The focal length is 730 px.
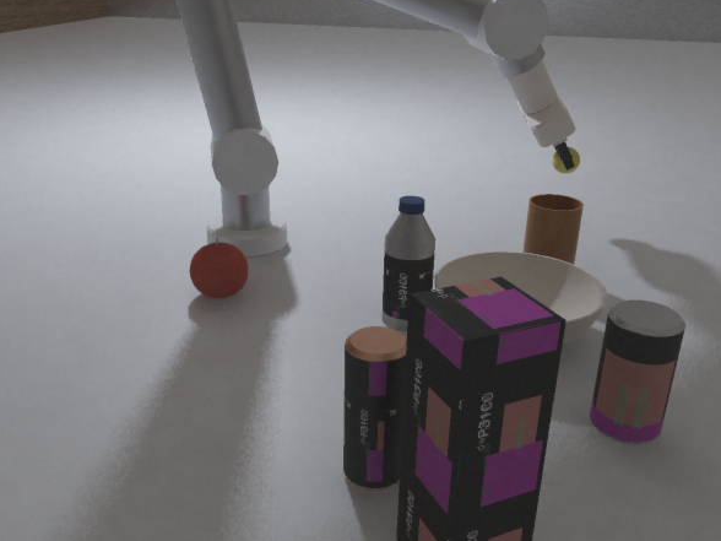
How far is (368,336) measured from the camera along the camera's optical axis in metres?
0.594

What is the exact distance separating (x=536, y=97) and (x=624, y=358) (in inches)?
21.44

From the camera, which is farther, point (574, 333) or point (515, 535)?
point (574, 333)

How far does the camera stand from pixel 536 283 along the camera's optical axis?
3.077 feet

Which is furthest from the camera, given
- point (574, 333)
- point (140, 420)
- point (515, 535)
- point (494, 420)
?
point (574, 333)

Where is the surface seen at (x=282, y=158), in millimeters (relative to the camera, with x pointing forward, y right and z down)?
(1567, -166, -238)

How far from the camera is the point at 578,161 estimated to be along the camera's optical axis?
1.163m

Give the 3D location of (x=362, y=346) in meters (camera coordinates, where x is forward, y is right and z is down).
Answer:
(0.579, 0.001, 0.060)

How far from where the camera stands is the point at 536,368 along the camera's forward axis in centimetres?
46.0

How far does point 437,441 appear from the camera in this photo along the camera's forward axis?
47.9 centimetres

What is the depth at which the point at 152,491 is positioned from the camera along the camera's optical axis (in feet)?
2.022

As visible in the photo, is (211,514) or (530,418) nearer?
(530,418)

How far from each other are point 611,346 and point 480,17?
21.28 inches

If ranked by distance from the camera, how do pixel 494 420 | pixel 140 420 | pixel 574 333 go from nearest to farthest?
1. pixel 494 420
2. pixel 140 420
3. pixel 574 333

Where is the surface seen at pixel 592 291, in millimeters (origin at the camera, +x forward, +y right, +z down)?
(877, 277, 25)

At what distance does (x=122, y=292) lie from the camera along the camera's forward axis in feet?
3.159

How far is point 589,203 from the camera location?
133.4cm

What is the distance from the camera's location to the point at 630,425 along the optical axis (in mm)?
678

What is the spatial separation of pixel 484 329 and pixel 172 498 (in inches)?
12.84

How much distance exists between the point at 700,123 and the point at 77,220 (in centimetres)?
158.2

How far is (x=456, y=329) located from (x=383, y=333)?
0.546ft

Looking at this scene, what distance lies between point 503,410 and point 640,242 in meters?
0.794
